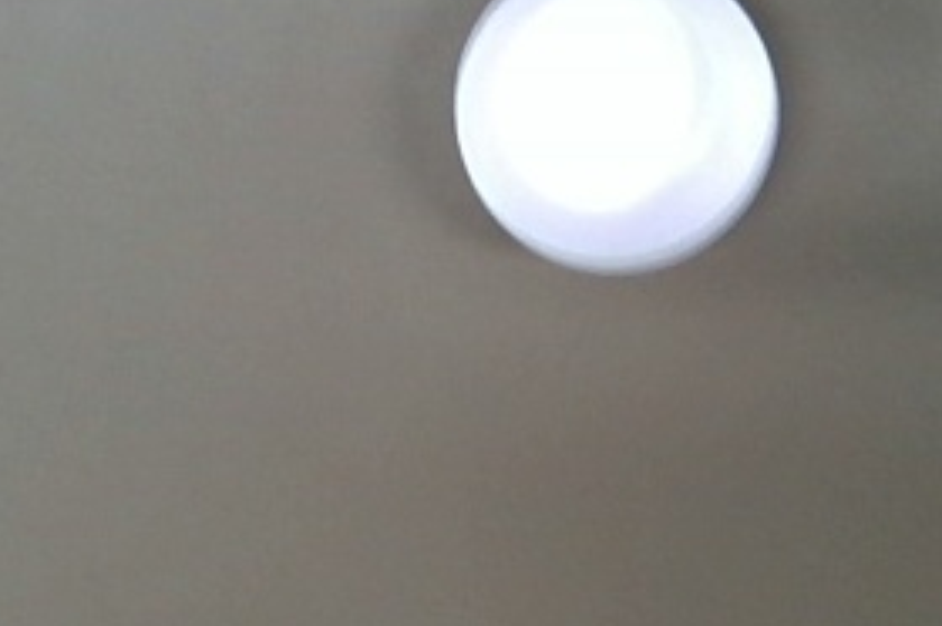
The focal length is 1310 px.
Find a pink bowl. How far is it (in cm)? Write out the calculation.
Pixel: (613, 109)
Endpoints: (455, 111), (782, 111)
Span in the image = 782 - 455 = 327 px
Real span ≈ 12.8 cm
Depth = focal length × real span / span in the image = 1310 × 12.8 / 327 = 51.3 cm
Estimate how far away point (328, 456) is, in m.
0.566
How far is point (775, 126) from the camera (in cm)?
51.7
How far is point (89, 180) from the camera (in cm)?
54.4
